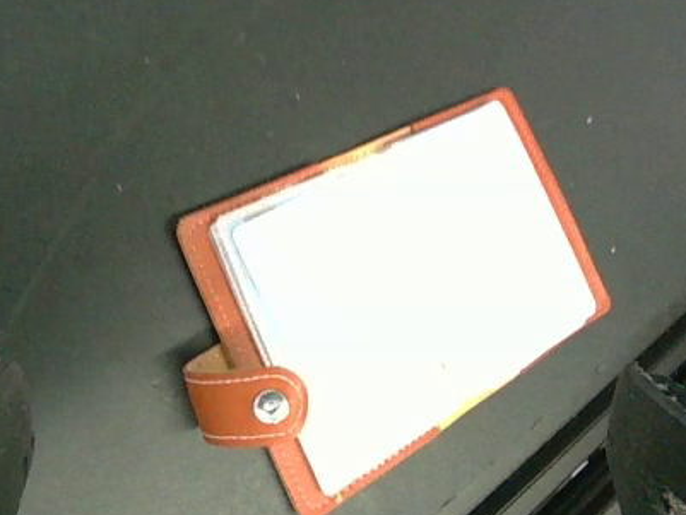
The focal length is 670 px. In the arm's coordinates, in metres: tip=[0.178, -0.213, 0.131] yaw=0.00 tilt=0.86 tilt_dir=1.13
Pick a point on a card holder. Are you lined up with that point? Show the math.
Card holder: at (248, 401)
Spot straight below the gripper: (143, 396)
Offset right in the picture ~ 0.024 m
Offset up in the picture ~ 0.000 m
Picture right, in the arm's axes = (cos(yaw), sin(yaw)) = (cos(0.00), sin(0.00)) = (1.000, 0.000)
Picture up, in the arm's axes = (-sin(yaw), cos(yaw)) = (0.000, 1.000)
Move = offset right * picture right + offset up * picture up = 0.024 * (1.000, 0.000) + 0.000 * (0.000, 1.000) = (0.024, 0.000) m
Target = tip + move = (0.178, -0.213) + (0.024, 0.000) = (0.202, -0.213) m
Length of the move = sqrt(0.024**2 + 0.000**2) = 0.024 m
Lined up (within 0.02 m)? 0.024 >= 0.02, so no
